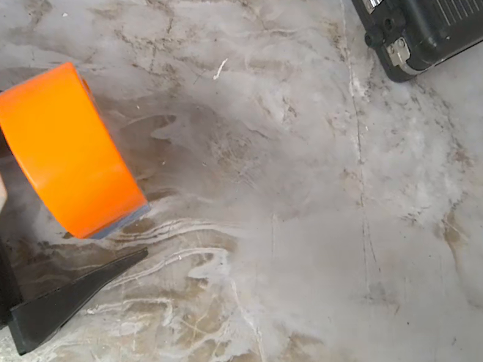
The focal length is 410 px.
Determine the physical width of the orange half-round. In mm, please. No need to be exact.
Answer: I'd say 33 millimetres.
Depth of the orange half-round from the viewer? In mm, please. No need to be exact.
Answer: Its depth is about 154 millimetres.
